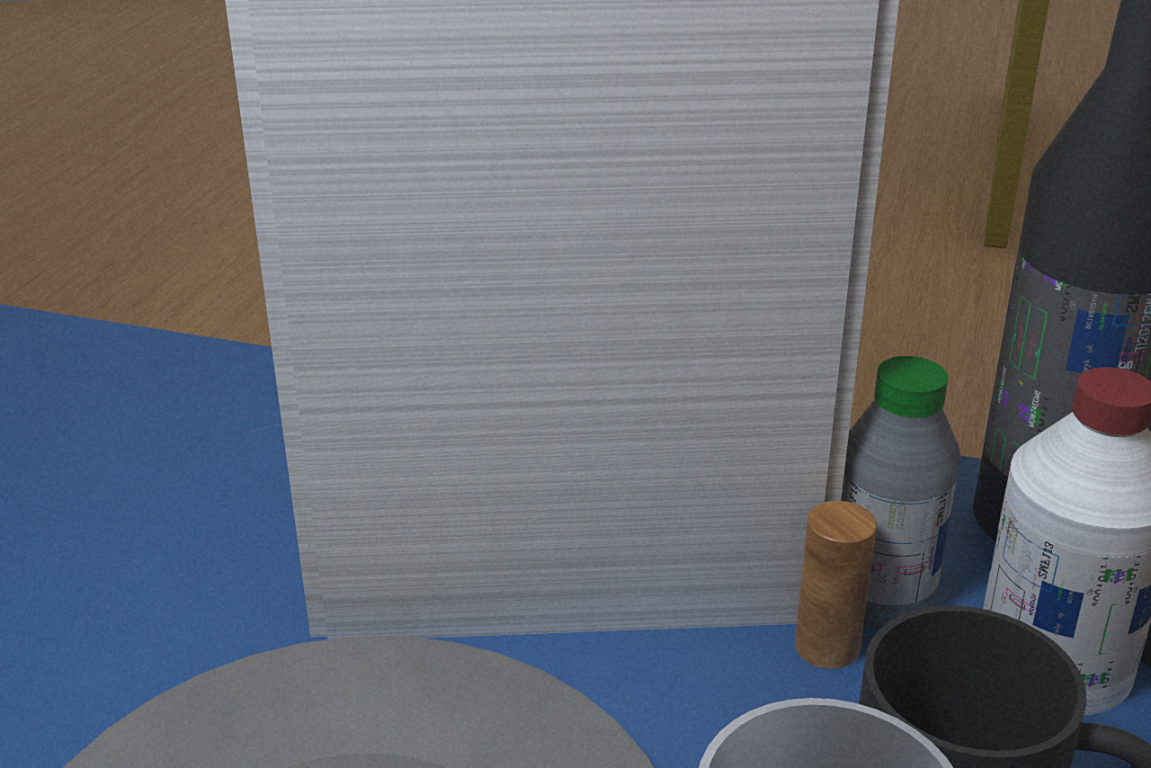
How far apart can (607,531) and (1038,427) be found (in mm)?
212

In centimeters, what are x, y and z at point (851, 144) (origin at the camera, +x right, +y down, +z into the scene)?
(10.4, -9.1, 54.2)

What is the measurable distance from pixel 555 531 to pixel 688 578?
0.220 feet

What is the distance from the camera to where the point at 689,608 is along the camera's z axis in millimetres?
659

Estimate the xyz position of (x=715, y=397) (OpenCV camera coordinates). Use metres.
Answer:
(0.058, 0.006, 0.599)

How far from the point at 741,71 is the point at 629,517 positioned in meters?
0.21

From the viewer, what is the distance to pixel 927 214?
2.46 m

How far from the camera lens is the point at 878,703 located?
51.1cm

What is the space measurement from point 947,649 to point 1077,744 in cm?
6.5

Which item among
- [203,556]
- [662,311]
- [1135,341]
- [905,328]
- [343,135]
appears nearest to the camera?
[343,135]

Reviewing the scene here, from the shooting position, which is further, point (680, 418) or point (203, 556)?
point (203, 556)

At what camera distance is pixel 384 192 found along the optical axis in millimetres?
543

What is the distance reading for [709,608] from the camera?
66.0 cm

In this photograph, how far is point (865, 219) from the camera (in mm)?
563

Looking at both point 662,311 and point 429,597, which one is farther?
point 429,597

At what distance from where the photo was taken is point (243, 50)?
515mm

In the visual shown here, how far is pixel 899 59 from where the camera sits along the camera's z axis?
313.8 centimetres
